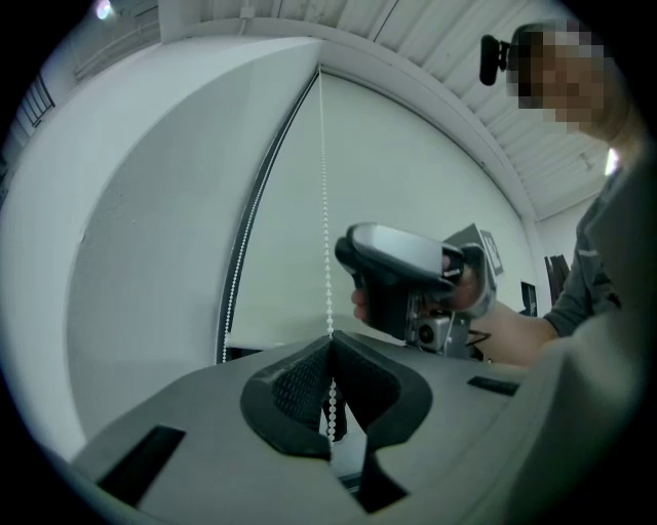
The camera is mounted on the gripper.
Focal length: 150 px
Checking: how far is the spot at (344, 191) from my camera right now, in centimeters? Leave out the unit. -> 32.6
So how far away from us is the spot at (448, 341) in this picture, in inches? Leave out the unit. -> 4.4
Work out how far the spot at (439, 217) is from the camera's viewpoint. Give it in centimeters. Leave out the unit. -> 41.4
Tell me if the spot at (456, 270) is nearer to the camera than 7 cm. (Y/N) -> N
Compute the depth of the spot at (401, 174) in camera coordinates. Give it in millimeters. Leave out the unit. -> 416
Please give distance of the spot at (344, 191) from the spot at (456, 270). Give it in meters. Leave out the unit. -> 0.277
